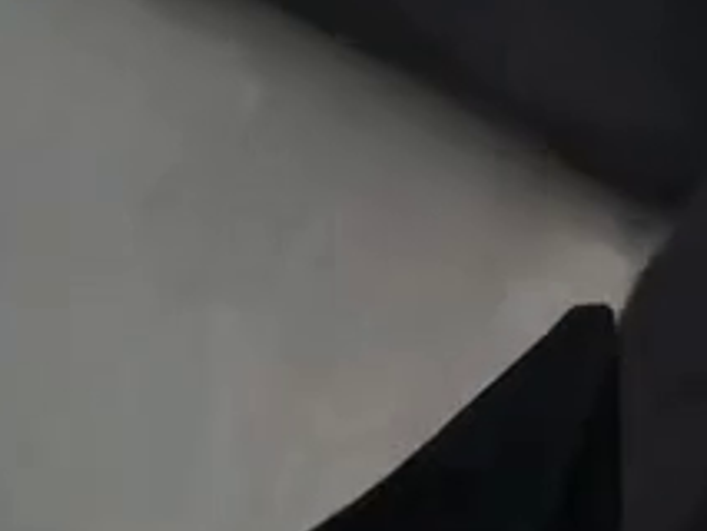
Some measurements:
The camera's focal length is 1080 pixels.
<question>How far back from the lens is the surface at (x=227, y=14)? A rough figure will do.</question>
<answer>Depth: 31 centimetres.</answer>
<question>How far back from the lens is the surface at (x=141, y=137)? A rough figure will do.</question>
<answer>Depth: 29 centimetres.</answer>
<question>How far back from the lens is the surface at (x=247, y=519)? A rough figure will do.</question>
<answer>Depth: 23 centimetres.</answer>
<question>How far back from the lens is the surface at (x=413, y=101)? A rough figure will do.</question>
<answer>Depth: 27 centimetres.</answer>
